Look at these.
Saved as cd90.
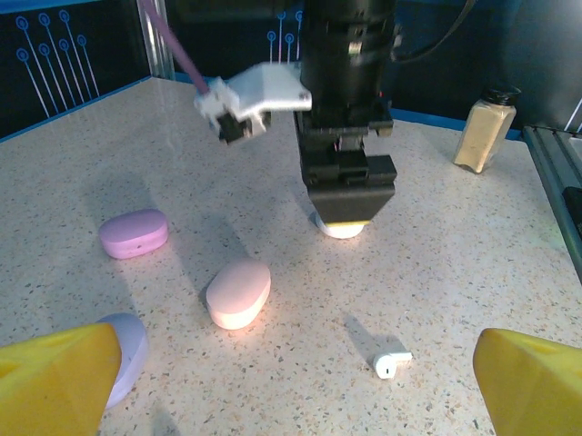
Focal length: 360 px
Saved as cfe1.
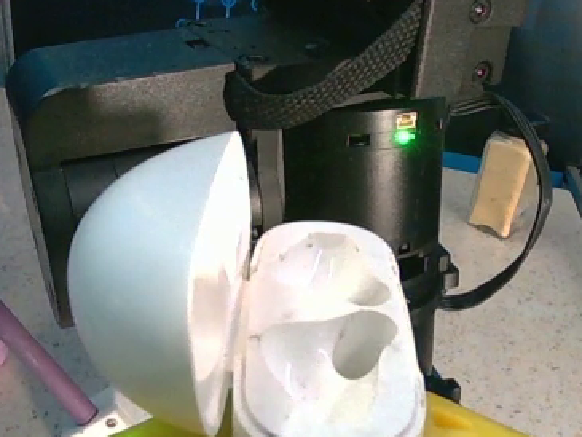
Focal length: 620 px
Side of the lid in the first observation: right.
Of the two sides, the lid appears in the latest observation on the left.
